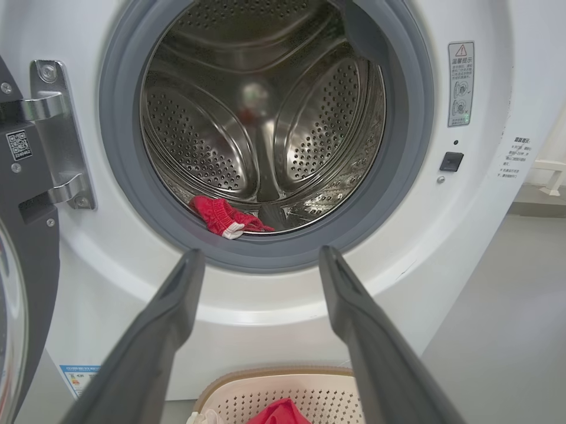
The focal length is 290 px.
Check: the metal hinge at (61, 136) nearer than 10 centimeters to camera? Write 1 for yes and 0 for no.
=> 0
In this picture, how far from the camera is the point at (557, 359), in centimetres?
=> 73.4 centimeters.
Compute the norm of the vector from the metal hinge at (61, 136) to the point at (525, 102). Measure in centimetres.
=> 45.6 centimeters.
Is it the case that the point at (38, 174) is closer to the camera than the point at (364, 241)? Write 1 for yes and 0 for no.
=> 1
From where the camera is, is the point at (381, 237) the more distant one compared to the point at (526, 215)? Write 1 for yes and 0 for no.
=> 0
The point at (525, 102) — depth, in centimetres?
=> 30.5 centimeters.
